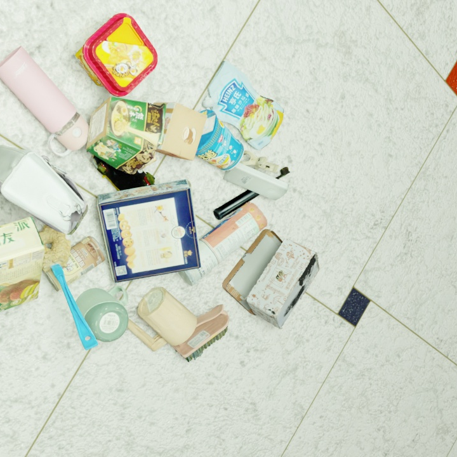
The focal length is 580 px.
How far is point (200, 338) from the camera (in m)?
1.262
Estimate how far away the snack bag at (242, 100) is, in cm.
123.9
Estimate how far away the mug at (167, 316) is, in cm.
123.9
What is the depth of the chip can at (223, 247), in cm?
125.2
